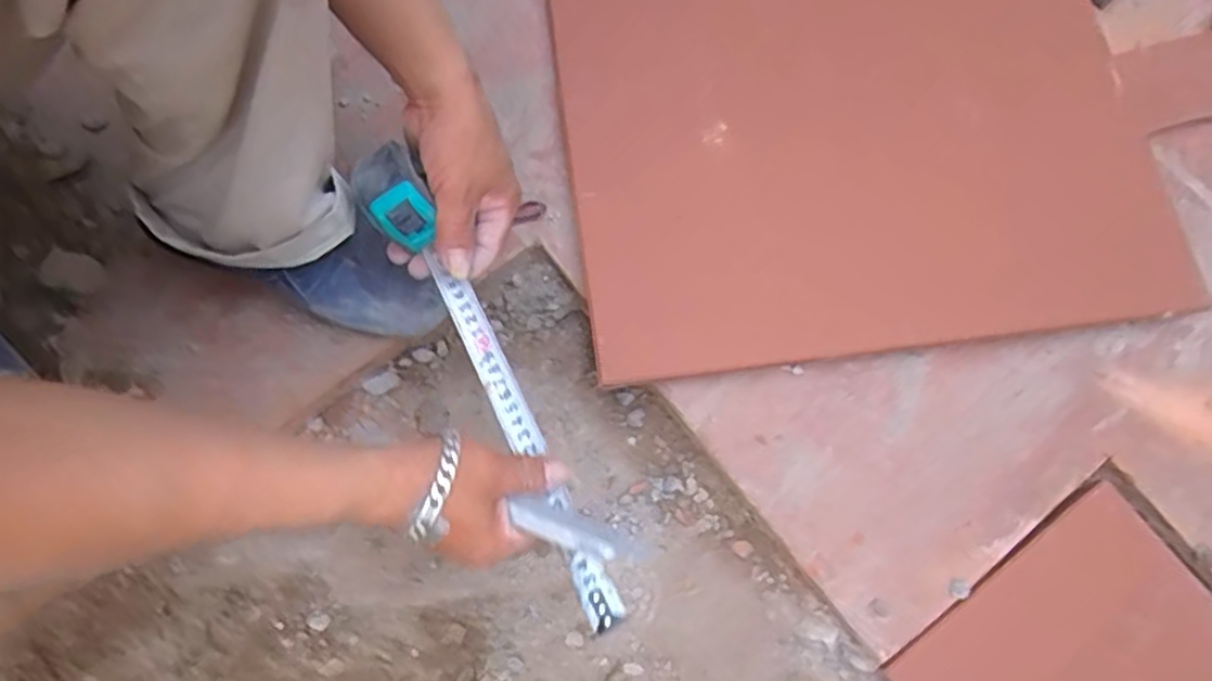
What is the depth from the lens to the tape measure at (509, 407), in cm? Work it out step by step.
Edge pixels: (383, 191), (610, 625)
True size across the view: about 31.2 cm
Size in pixels = sqrt((610 - 383)^2 + (625 - 191)^2) = 490 px
Focal length: about 750 px
Depth = focal length * true size / size in pixels = 750 * 31.2 / 490 = 47.8 cm
